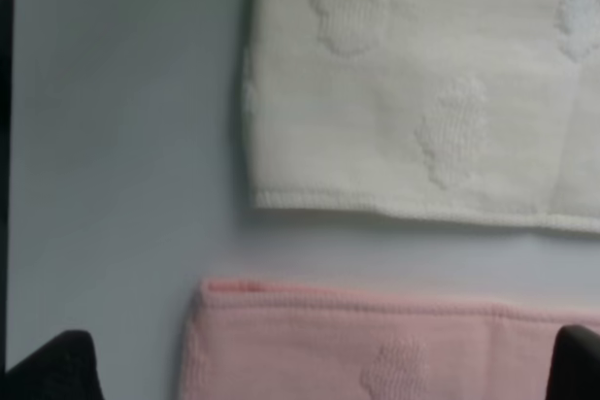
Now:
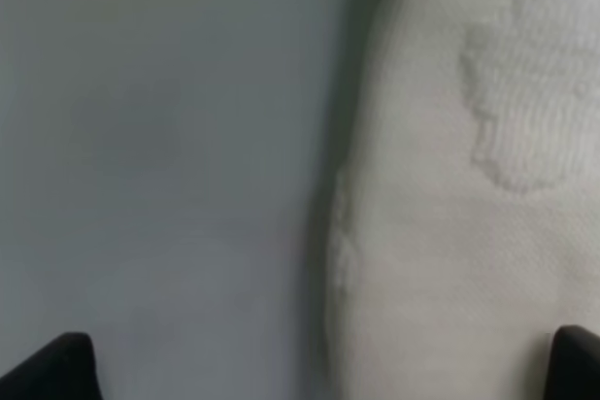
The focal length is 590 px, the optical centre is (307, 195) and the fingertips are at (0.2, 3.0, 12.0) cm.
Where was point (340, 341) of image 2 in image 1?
[250, 143]
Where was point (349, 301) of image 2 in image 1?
[253, 119]
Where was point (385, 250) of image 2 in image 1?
[273, 89]
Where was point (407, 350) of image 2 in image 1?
[289, 147]
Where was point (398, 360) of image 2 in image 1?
[284, 153]
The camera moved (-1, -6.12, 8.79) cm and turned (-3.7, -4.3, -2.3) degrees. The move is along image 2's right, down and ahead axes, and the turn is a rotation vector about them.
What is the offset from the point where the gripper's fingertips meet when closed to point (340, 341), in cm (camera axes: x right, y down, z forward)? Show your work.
Same point in image 1: (250, 143)
Lens distortion: small
Without the rotation = (250, 143) rotated by (3.7, 4.3, 2.3) degrees = (297, 103)
Parallax in y = 103 - 341 = -238 px
Pixels from centre = 103 - 195 = -92 px
Depth = (focal length * move down - pixels from centre * move ahead) / parallax = (590 * (-6.12) - (-92) * 8.79) / (-238) = (-3610.8 - (-808.68)) / (-238) = -2802.12 / (-238) = 11.8 cm
Right of the camera = (x - centre x) * depth / focal length = (340 - 307) * 11.8 / 590 = 0.7 cm
Down from the camera = (y - centre y) * depth / focal length = (341 - 195) * 11.8 / 590 = 2.9 cm
From the fingertips = (right, down, depth) - fingertips = (0.7, 2.9, 11.8) - (0.2, 3.0, 12.0) = (0.5, -0.1, -0.2) cm
Between the fingers? yes
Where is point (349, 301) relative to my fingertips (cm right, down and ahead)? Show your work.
Same point in image 1: (253, 119)
Lens distortion: small
Without the rotation = (253, 119) rotated by (3.7, 4.3, 2.3) degrees = (301, 79)
Parallax in y = 79 - 301 = -222 px
Pixels from centre = 79 - 195 = -116 px
Depth = (focal length * move down - pixels from centre * move ahead) / parallax = (590 * (-6.12) - (-116) * 8.79) / (-222) = (-3610.8 - (-1019.64)) / (-222) = -2591.16 / (-222) = 11.7 cm
Right of the camera = (x - centre x) * depth / focal length = (349 - 307) * 11.7 / 590 = 0.8 cm
Down from the camera = (y - centre y) * depth / focal length = (301 - 195) * 11.7 / 590 = 2.1 cm
From the fingertips = (right, down, depth) - fingertips = (0.8, 2.1, 11.7) - (0.2, 3.0, 12.0) = (0.6, -0.9, -0.3) cm
Between the fingers? yes
